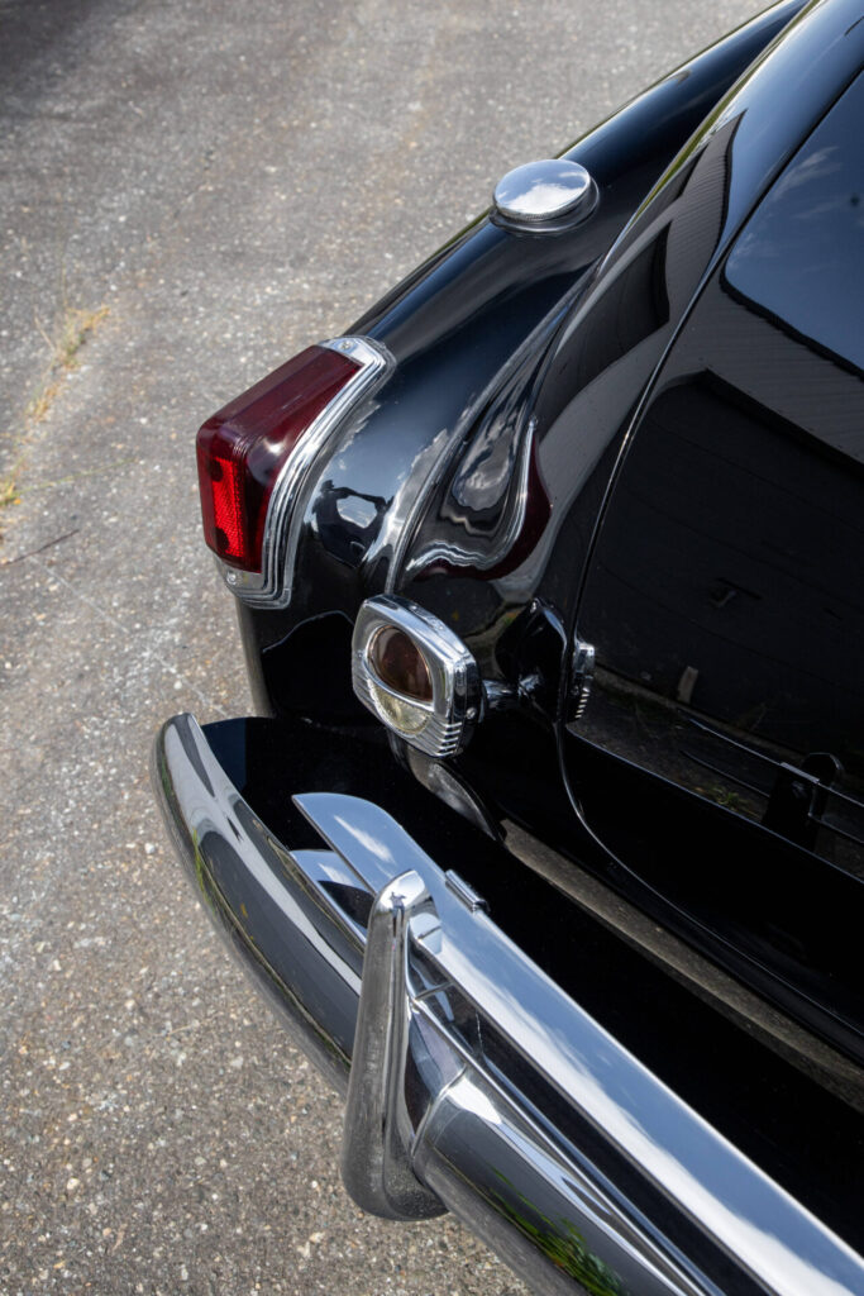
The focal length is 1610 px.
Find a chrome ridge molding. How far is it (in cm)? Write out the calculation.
Location: (297, 477)
Edge pixels: (248, 601), (367, 337)
Apparent size = √((367 - 248)² + (601 - 337)²) = 290 px
Real size ≈ 22.4 cm
Distance from the camera = focal length · real size / apparent size = 1610 · 22.4 / 290 = 124.4 cm
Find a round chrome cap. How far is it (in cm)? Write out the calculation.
Location: (544, 191)
Edge pixels: (495, 200), (593, 182)
Apparent size = √((593 - 495)² + (200 - 182)²) = 100 px
Real size ≈ 8.1 cm
Distance from the camera = focal length · real size / apparent size = 1610 · 8.1 / 100 = 130.4 cm
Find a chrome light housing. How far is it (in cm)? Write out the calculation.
Location: (415, 676)
Edge pixels: (367, 599), (462, 749)
Apparent size = √((462 - 367)² + (749 - 599)²) = 178 px
Real size ≈ 12.5 cm
Distance from the camera = focal length · real size / apparent size = 1610 · 12.5 / 178 = 113.1 cm
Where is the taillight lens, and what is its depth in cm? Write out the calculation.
Location: (259, 449)
Edge pixels: (210, 546), (316, 346)
Apparent size = √((316 - 210)² + (546 - 346)²) = 226 px
Real size ≈ 17.5 cm
Distance from the camera = focal length · real size / apparent size = 1610 · 17.5 / 226 = 124.7 cm
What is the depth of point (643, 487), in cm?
106.4
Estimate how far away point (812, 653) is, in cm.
100.3
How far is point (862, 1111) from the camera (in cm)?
104.8
